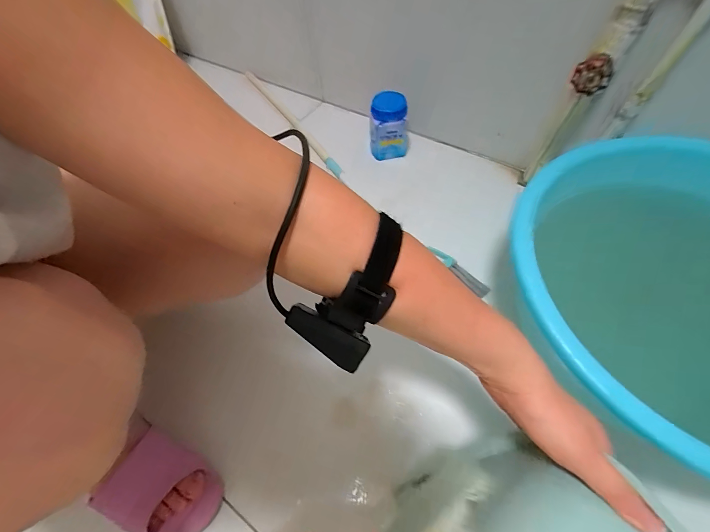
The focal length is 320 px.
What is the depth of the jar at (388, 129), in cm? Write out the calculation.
Edges: (387, 90), (389, 159)
True span ≈ 15.3 cm
Span in pixels = √((389 − 387)² + (159 − 90)²) = 69 px
Depth = focal length × true span / span in pixels = 320 × 15.3 / 69 = 71.0 cm
